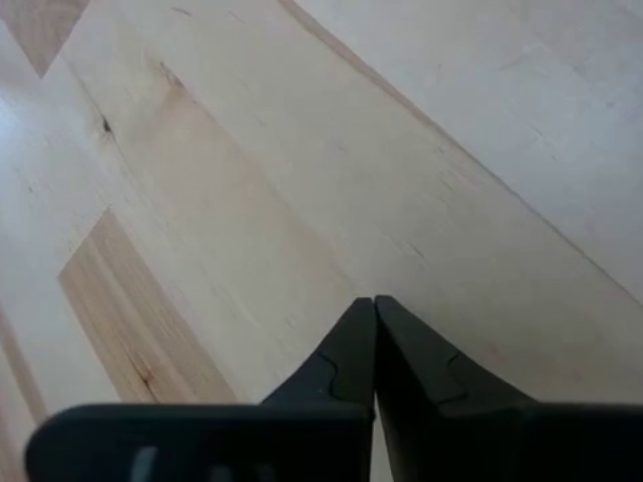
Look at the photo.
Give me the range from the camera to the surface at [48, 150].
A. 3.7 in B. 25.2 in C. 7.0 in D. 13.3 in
C

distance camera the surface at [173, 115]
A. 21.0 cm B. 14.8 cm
B

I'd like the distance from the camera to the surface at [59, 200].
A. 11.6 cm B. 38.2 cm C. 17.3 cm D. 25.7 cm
C

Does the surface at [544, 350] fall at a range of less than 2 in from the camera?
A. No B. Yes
A

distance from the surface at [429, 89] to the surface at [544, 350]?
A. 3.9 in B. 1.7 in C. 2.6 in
C

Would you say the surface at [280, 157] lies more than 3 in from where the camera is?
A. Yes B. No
A

